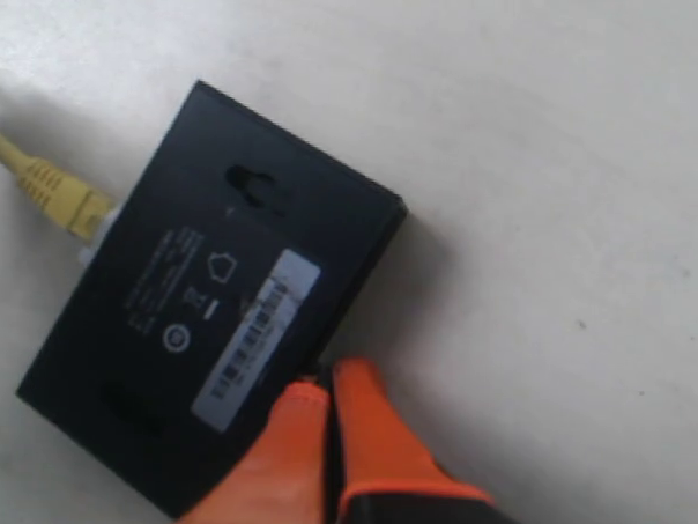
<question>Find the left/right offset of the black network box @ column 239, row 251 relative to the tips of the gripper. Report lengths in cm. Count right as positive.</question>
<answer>-1.9</answer>
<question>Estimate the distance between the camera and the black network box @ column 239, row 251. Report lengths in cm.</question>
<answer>11.2</answer>
